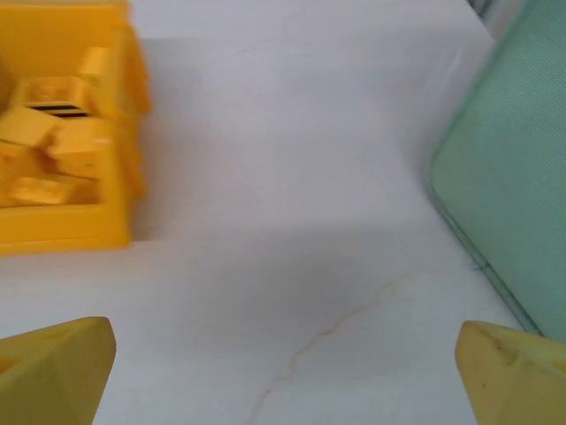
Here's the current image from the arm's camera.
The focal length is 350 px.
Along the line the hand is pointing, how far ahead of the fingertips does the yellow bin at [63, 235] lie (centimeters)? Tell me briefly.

The approach depth from the fingertips to the yellow bin at [63, 235] is about 10.2 centimeters.

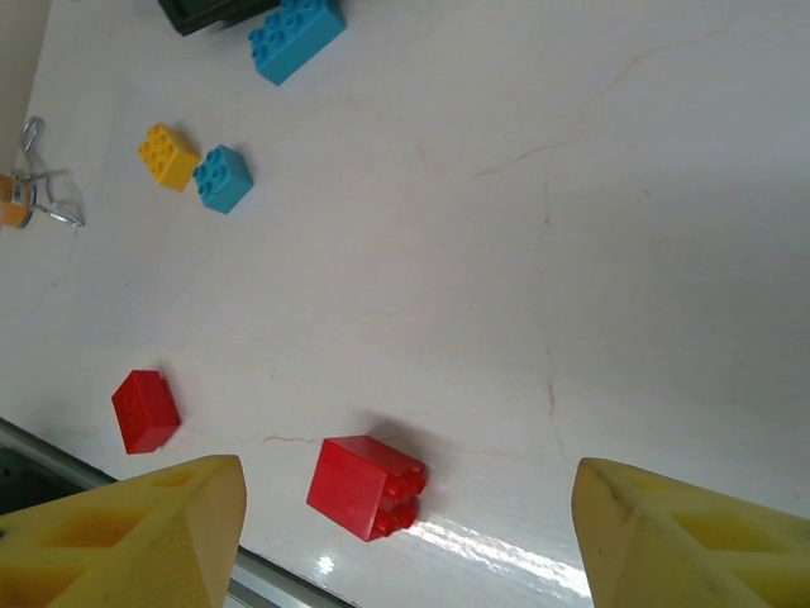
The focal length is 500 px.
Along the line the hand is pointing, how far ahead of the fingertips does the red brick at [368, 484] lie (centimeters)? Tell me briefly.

The approach depth from the fingertips to the red brick at [368, 484] is about 8.5 centimeters.

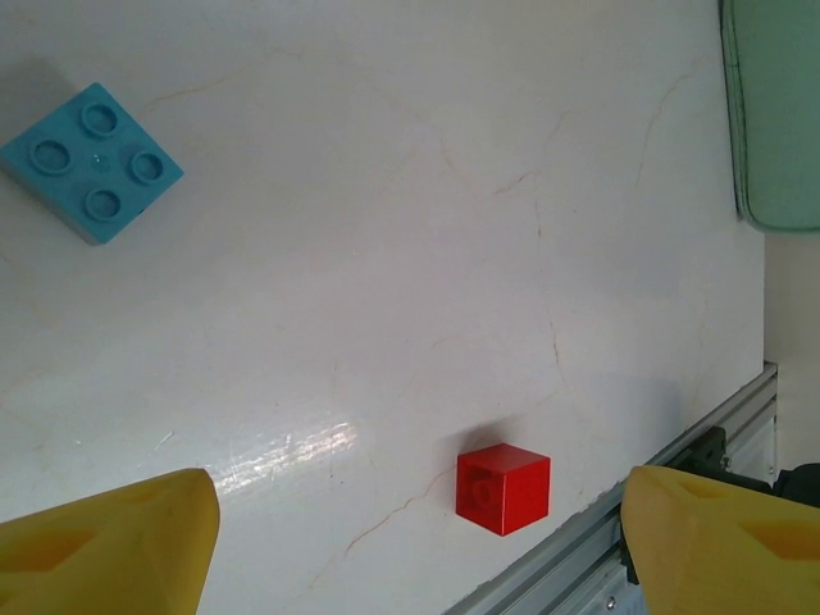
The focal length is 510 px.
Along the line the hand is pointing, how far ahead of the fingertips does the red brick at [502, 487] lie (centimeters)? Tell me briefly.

The approach depth from the fingertips to the red brick at [502, 487] is about 11.1 centimeters.

